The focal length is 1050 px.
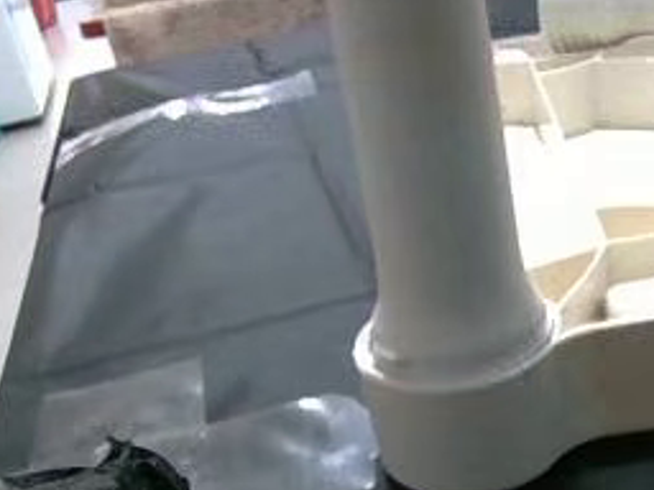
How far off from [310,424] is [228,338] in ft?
0.248

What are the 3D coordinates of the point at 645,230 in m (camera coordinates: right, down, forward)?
(0.093, -0.004, 0.302)

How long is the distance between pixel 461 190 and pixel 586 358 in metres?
0.056

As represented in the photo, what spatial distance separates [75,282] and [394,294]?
0.244 m

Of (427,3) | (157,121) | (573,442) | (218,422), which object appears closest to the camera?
(427,3)

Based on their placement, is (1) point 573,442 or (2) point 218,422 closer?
(1) point 573,442

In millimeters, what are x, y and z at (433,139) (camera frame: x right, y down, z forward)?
(22, -22, 222)

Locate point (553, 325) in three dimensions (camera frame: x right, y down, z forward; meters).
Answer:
(0.054, 0.020, 0.246)

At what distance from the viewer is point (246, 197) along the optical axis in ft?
1.654

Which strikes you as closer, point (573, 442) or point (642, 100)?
point (573, 442)

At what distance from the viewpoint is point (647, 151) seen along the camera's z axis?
1.458ft

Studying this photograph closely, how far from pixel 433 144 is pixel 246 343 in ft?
0.534

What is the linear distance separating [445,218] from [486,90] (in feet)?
0.093

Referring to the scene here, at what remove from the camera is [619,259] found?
285 mm

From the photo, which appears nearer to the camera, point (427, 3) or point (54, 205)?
point (427, 3)

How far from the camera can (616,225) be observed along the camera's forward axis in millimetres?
306

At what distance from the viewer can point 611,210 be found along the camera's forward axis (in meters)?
0.307

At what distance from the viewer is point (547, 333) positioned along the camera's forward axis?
244mm

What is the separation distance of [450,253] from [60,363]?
200mm

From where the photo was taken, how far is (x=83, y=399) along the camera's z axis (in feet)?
1.162

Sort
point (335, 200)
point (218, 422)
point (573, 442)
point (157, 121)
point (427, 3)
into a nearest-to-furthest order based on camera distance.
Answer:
point (427, 3), point (573, 442), point (218, 422), point (335, 200), point (157, 121)

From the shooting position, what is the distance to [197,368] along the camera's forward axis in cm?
35.8

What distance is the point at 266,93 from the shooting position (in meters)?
0.667
